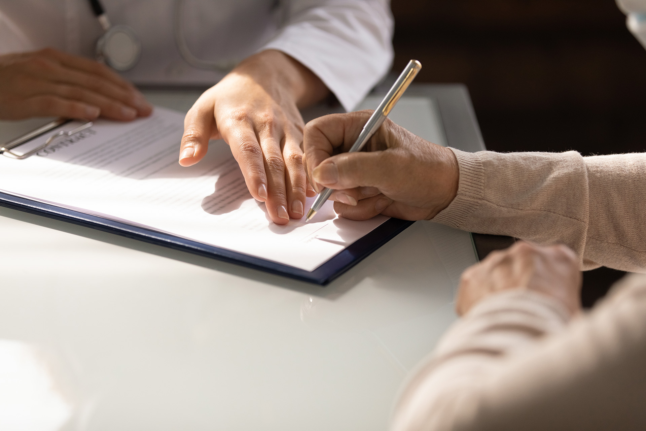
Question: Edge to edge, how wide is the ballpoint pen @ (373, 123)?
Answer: 0.9 cm

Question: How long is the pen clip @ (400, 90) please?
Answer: 3.9 cm

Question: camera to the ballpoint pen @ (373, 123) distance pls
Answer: 44.5 cm

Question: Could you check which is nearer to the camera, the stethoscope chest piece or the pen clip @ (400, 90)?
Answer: the pen clip

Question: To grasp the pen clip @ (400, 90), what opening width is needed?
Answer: 0.5 cm

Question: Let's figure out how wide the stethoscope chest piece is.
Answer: 4.4 cm

